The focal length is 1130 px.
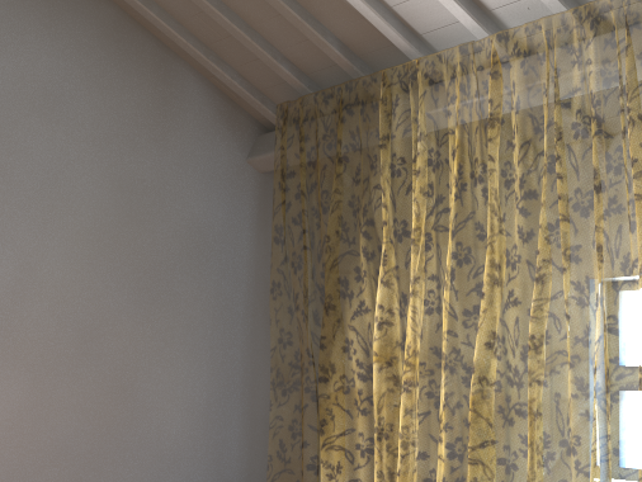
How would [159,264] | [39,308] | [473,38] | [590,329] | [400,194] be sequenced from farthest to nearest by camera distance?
[400,194], [590,329], [159,264], [39,308], [473,38]

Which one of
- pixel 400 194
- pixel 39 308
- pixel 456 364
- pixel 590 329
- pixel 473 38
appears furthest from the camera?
pixel 400 194

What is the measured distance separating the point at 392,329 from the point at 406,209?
27.0ft

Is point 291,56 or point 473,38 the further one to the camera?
point 291,56

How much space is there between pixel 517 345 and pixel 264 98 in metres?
8.06

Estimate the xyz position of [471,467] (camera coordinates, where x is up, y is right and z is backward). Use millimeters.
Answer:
(-4240, 2791, -21455)

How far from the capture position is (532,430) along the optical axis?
19893 mm

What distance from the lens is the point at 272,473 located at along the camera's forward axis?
53.6ft

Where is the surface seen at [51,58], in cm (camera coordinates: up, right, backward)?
(97, -143, -586)

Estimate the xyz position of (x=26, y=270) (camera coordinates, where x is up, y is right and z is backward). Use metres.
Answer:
(-0.15, -1.51, -5.66)

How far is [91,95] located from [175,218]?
827mm

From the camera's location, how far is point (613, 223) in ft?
43.4

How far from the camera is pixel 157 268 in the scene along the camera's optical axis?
615 cm

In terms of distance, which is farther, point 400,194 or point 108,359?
point 400,194

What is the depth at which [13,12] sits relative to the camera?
575 centimetres

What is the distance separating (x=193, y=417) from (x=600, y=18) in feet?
28.4

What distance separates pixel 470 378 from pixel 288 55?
30.3 ft

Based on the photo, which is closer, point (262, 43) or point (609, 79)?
point (262, 43)

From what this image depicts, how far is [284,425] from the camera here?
16.6 m

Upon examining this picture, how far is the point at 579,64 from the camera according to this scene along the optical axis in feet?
41.1

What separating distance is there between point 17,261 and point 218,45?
1.61m

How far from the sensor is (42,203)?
576 cm

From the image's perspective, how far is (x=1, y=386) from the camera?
5.53 m
